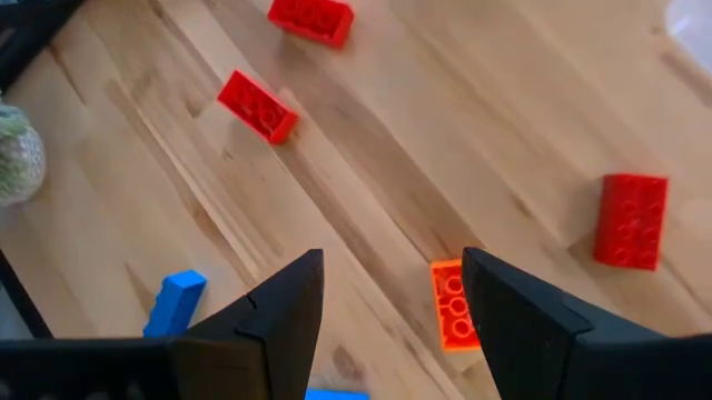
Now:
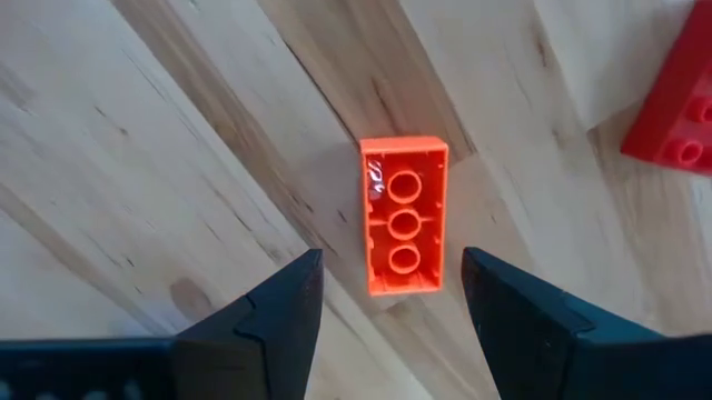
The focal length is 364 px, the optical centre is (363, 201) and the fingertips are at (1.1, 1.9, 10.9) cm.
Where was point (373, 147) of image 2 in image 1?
[437, 265]
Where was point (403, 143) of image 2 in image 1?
[453, 262]
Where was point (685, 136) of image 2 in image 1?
[617, 245]
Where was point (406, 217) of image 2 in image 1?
[458, 301]
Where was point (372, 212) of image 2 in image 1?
[440, 300]
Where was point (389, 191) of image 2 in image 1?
[448, 288]
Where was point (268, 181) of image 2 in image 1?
[387, 288]
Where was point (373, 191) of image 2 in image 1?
[439, 288]
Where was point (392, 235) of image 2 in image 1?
[452, 313]
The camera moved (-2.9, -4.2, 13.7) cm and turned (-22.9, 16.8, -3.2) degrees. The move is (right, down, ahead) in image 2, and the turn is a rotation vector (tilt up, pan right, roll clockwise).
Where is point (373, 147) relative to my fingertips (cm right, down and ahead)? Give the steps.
In image 1: (437, 265)
Lens distortion: small
Without the rotation = (437, 265) rotated by (22.9, -16.8, 3.2) degrees = (328, 118)
Parallax in x = 328 - 373 = -45 px
Pixels from centre = 328 - 363 = -35 px
Depth = (focal length * move right - pixels from centre * move ahead) / parallax = (364 * (-2.9) - (-35) * 13.7) / (-45) = (-1055.6 - (-479.5)) / (-45) = -576.1 / (-45) = 12.8 cm
Right of the camera = (x - centre x) * depth / focal length = (373 - 363) * 12.8 / 364 = 0.4 cm
Down from the camera = (y - centre y) * depth / focal length = (147 - 201) * 12.8 / 364 = -1.9 cm
Offset = (right, down, depth) - fingertips = (0.4, -1.9, 12.8) - (1.1, 1.9, 10.9) = (-0.7, -3.8, 1.9) cm
Between the fingers? no
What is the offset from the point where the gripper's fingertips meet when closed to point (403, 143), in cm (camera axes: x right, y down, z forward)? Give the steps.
In image 1: (453, 262)
Lens distortion: small
Without the rotation = (453, 262) rotated by (22.9, -16.8, 3.2) degrees = (344, 116)
Parallax in x = 344 - 403 = -59 px
Pixels from centre = 344 - 363 = -19 px
Depth = (focal length * move right - pixels from centre * move ahead) / parallax = (364 * (-2.9) - (-19) * 13.7) / (-59) = (-1055.6 - (-260.3)) / (-59) = -795.3 / (-59) = 13.5 cm
Right of the camera = (x - centre x) * depth / focal length = (403 - 363) * 13.5 / 364 = 1.5 cm
Down from the camera = (y - centre y) * depth / focal length = (143 - 201) * 13.5 / 364 = -2.2 cm
Offset = (right, down, depth) - fingertips = (1.5, -2.2, 13.5) - (1.1, 1.9, 10.9) = (0.4, -4.1, 2.6) cm
Between the fingers? no
